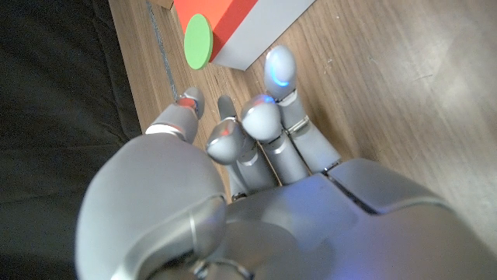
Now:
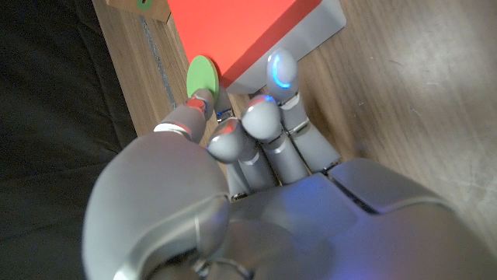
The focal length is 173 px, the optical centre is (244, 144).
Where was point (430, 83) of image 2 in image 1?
[386, 31]
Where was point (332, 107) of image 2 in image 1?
[307, 67]
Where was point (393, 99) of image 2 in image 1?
[357, 51]
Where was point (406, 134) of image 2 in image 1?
[368, 82]
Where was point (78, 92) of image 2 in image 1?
[88, 78]
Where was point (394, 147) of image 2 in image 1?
[359, 96]
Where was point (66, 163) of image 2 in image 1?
[72, 141]
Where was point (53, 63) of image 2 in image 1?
[67, 50]
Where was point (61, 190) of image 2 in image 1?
[65, 165]
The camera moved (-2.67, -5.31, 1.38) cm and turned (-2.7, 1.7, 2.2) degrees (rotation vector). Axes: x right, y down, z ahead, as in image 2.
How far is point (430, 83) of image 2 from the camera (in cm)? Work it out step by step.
Same point in image 1: (386, 31)
Lens distortion: small, but non-square pixels can throw off triangulation
Depth by eye ≈ 12.3 cm
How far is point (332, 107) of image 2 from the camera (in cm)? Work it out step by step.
Same point in image 1: (307, 67)
Lens distortion: small, but non-square pixels can throw off triangulation
Depth by eye ≈ 16.7 cm
